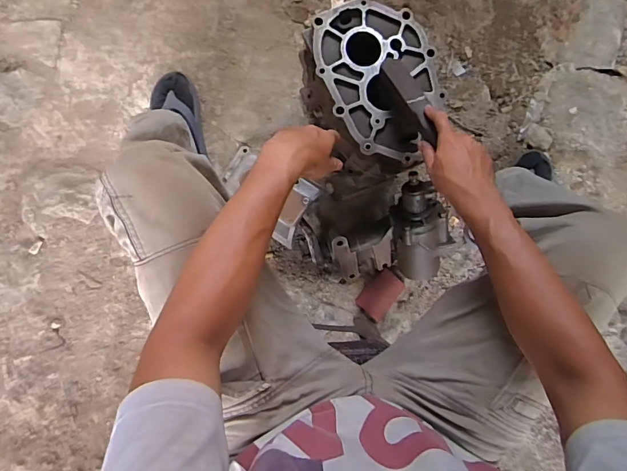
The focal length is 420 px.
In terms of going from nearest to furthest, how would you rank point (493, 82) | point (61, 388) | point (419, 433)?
point (419, 433), point (61, 388), point (493, 82)

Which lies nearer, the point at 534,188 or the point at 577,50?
the point at 534,188

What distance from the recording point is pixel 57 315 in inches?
33.01

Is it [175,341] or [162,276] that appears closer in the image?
[175,341]

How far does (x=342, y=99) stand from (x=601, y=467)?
21.38 inches

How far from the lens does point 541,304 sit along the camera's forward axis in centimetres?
41.4

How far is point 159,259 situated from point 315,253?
440 mm

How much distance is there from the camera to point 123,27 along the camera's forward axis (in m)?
0.845

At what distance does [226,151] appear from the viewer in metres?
0.861

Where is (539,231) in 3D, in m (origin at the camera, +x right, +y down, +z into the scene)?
(0.276, -0.005, 0.509)

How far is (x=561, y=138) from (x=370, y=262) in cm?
50.0

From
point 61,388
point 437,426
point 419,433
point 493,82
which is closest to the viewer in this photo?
point 419,433

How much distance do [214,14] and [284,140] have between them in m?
0.563

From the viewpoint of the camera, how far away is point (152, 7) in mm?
850

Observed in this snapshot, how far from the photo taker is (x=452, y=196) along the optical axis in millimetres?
514

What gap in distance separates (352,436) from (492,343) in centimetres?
19.2

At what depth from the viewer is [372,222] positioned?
92.3 centimetres

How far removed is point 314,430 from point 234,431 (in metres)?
0.090

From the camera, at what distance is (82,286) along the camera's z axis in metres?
0.855

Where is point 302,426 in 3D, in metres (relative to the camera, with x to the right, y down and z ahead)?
(-0.010, 0.188, 0.413)

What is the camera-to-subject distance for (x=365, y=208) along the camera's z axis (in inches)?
35.64

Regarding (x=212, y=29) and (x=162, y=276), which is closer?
(x=162, y=276)

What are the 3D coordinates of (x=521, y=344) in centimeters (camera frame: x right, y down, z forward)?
(21.3, 11.2, 42.9)
